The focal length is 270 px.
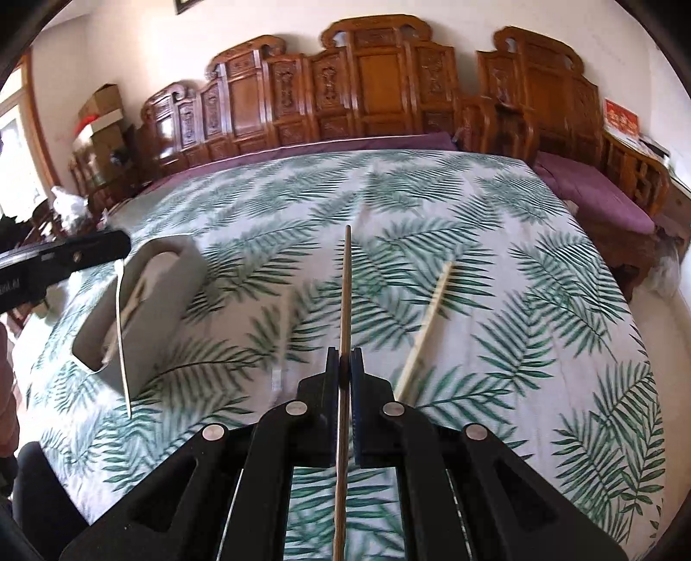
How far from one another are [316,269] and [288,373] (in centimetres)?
12.4

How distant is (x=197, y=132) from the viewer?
122.5 cm

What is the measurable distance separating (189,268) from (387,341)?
0.770ft

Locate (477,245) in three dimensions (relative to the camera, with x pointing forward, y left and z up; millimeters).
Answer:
(279, -155, 53)

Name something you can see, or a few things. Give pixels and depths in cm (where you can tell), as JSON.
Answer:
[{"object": "pale chopstick", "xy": [428, 319], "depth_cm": 22.0}, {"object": "grey tray", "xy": [165, 303], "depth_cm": 23.8}, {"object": "brown chopstick", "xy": [347, 285]}, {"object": "blurred utensil handle", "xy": [282, 333], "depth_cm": 23.3}]

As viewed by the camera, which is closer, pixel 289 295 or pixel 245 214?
pixel 289 295

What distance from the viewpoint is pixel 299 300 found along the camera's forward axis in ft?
0.851

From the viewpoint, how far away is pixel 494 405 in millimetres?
158

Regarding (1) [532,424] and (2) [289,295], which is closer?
(1) [532,424]

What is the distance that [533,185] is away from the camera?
38.0cm

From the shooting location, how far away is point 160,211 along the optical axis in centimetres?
55.2

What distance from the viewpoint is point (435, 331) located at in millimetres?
211

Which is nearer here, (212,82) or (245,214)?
(245,214)

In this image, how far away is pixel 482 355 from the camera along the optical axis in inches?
7.39

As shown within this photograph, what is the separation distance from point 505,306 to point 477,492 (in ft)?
0.686

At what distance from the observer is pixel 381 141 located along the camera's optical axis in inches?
37.77

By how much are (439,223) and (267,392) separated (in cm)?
27.8

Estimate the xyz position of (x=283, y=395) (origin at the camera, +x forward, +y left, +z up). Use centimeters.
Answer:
(19.1, 4.7, -8.0)
